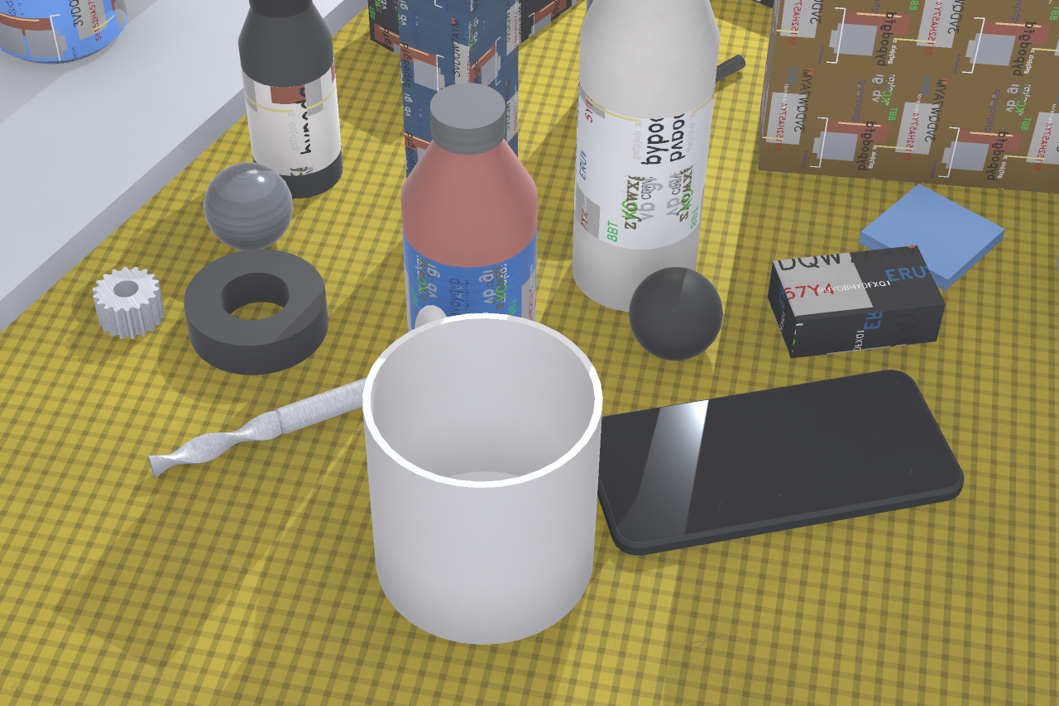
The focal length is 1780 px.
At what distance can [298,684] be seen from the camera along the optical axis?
2.271 ft

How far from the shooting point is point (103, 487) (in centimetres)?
76.2

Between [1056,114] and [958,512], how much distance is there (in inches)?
9.08

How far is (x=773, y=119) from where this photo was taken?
892 mm

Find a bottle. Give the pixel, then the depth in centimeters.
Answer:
(469,213), 71.5 centimeters

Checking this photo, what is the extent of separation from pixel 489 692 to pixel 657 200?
9.31 inches

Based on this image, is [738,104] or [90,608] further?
[738,104]

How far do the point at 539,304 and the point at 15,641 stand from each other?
0.287 m

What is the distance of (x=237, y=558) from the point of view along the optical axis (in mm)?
736

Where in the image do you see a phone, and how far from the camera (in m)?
[771, 461], 0.765 m

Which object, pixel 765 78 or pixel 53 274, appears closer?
pixel 53 274

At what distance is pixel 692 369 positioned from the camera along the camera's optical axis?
0.816 meters

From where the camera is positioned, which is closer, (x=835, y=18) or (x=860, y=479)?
(x=860, y=479)

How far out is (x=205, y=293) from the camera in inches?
32.30

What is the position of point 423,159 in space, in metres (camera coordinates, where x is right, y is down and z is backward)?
(-0.043, -0.079, -0.724)

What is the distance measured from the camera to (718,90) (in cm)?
96.5

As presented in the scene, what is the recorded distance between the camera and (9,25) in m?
0.927

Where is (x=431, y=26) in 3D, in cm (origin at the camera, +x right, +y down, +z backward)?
(-4.3, -14.4, -78.3)

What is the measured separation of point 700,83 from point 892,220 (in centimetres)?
16.9
